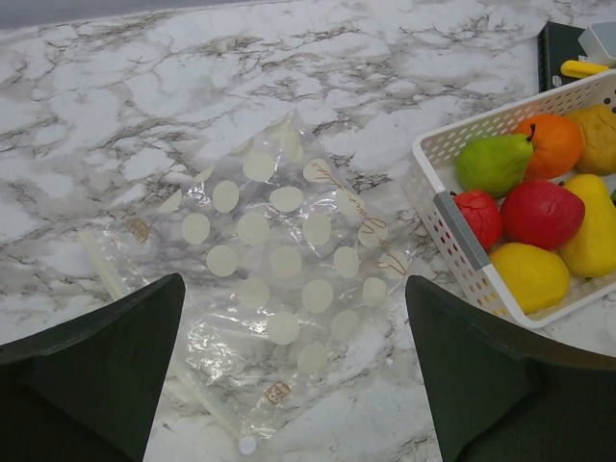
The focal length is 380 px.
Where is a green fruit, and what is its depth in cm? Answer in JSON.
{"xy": [491, 164], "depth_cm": 39.7}
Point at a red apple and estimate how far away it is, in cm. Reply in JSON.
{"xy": [477, 207], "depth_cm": 37.7}
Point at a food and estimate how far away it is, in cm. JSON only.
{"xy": [542, 214], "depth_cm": 36.8}
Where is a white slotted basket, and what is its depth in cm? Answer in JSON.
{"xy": [430, 180], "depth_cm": 36.4}
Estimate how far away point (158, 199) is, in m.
0.43
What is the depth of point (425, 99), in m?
0.51
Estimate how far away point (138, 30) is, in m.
0.52
